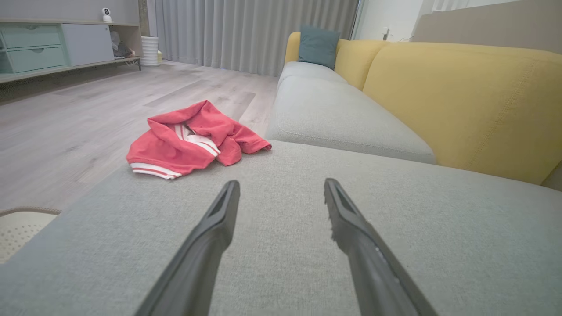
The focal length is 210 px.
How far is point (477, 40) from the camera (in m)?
1.001
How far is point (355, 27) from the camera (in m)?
2.982
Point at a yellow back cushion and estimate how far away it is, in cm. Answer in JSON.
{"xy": [473, 95], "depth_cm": 62.7}
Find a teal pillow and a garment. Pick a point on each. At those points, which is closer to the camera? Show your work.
Teal pillow: pixel (318, 40), depth ≈ 245.1 cm
Garment: pixel (194, 136), depth ≈ 37.4 cm
Comparison: 37.4 < 245.1
Closer to the camera: garment
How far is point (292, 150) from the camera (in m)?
0.447
